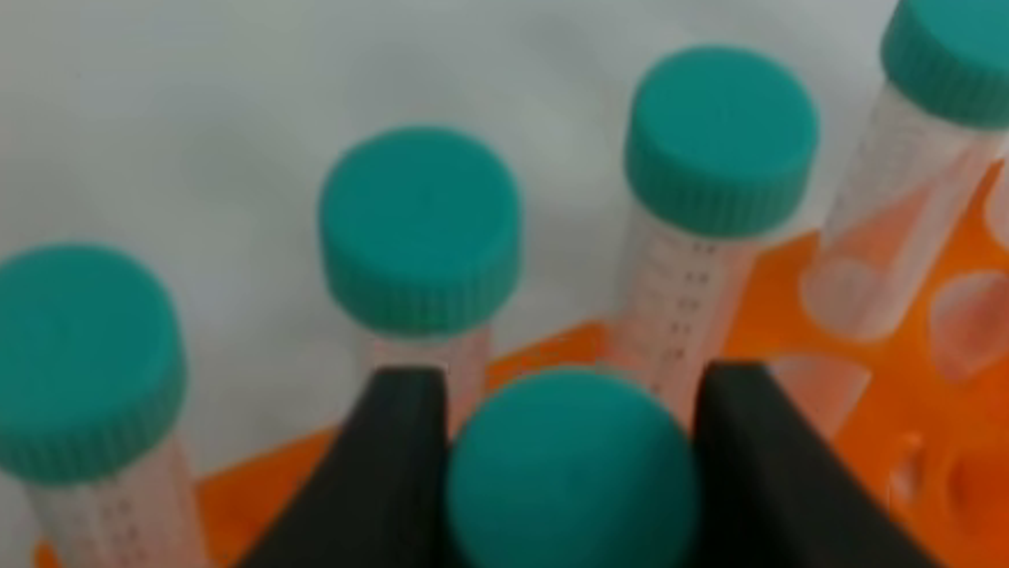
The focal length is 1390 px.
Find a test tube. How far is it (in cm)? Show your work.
Pixel: (568, 518)
Edges: (447, 518), (697, 518)
Size in pixels = 697 - 447 = 250 px
Real size ~ 1.9 cm
Distance = focal length * real size / size in pixels = 1390 * 1.9 / 250 = 10.6 cm
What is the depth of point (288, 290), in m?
0.277
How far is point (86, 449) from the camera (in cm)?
12.8
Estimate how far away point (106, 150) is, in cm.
29.7
